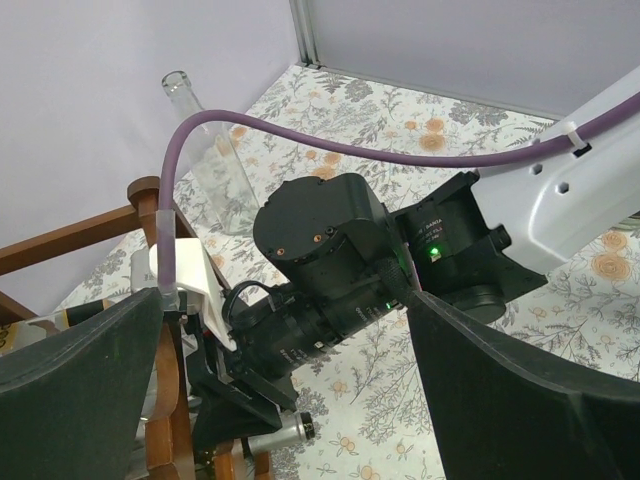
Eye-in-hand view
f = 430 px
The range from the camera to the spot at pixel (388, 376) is 49.5 centimeters.
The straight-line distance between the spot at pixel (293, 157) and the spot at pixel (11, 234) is 43.4 centimeters.
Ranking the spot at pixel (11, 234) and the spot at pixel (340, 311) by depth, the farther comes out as the spot at pixel (11, 234).
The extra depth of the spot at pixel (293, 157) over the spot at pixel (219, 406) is 42.3 centimeters.
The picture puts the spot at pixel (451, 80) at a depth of 81.1 centimeters.
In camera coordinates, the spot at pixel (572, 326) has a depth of 49.7 centimeters.
